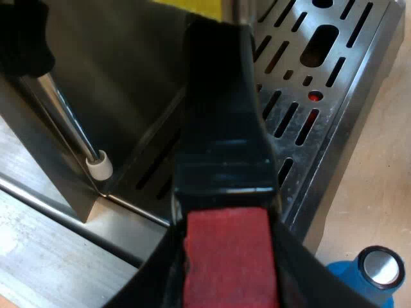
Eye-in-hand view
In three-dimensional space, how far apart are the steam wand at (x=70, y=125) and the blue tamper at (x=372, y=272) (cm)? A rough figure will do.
Approximately 17 centimetres
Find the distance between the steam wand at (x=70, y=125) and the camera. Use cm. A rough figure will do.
Approximately 19 centimetres
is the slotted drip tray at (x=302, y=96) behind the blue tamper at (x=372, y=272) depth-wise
Yes
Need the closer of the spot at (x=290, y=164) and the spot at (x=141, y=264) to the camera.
The spot at (x=141, y=264)
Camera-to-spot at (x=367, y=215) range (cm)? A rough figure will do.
Approximately 30 centimetres
